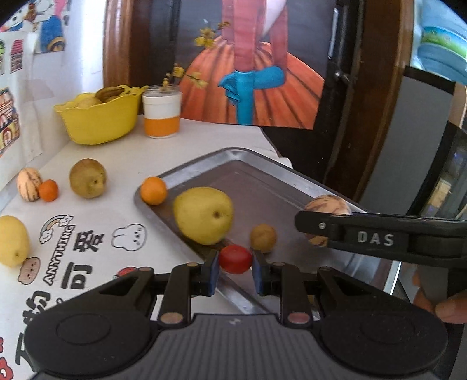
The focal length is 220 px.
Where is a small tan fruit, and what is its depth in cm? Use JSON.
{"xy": [263, 237], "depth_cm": 20.1}
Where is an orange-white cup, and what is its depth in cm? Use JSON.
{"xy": [162, 115], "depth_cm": 39.4}
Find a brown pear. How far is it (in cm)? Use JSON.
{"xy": [88, 178], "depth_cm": 22.6}
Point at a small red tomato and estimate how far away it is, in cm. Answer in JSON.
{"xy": [235, 259], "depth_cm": 13.8}
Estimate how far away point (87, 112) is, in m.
0.301
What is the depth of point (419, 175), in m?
0.480
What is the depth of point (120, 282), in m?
0.079
